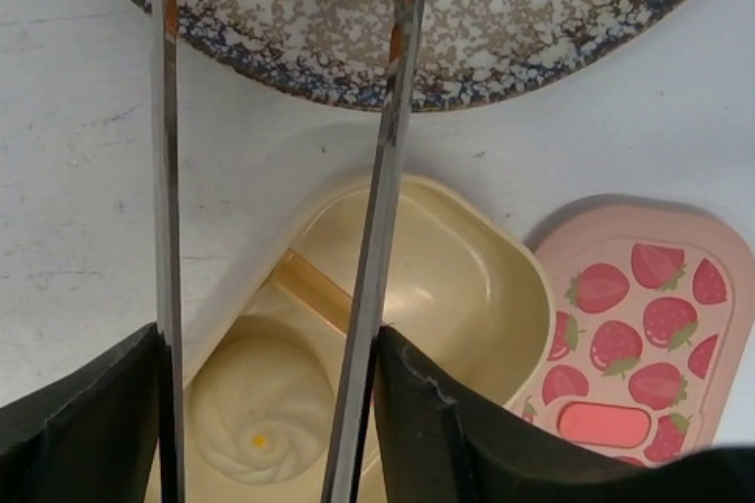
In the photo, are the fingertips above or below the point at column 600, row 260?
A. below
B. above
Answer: A. below
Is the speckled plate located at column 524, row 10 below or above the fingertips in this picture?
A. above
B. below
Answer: A. above
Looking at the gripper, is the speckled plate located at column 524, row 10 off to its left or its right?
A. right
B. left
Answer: A. right
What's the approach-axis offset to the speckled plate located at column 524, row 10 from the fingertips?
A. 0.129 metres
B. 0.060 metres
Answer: A. 0.129 metres
